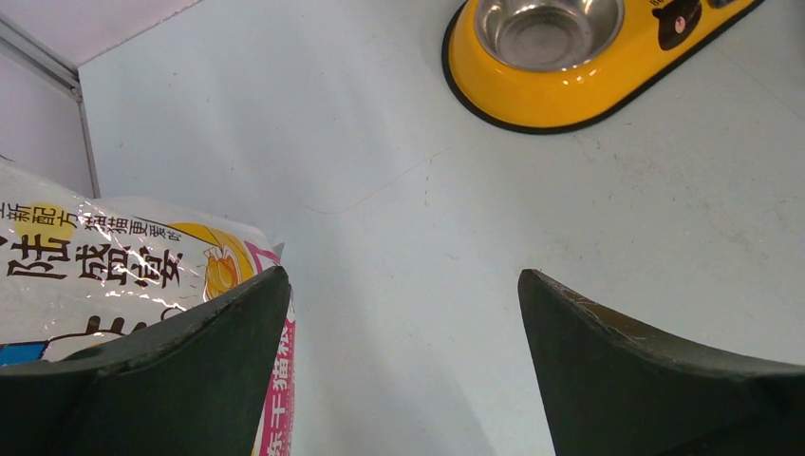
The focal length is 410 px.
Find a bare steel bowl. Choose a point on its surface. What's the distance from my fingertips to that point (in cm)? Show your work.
Where the fingertips would meet: at (398, 277), depth ≈ 14.9 cm
Bare steel bowl: at (543, 35), depth ≈ 42.2 cm
Ahead = object depth − fingertip depth = 42.2 − 14.9 = 27.3 cm
Right of the fingertips ≈ 14.6 cm
Down from the fingertips ≈ -21.9 cm
Straight-line distance = √(ahead² + right² + down²) = √(27.3² + 14.6² + (-21.9)²) = 37.9 cm
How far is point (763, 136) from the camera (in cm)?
36.5
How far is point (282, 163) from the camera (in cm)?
45.5
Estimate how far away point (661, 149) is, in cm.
37.9
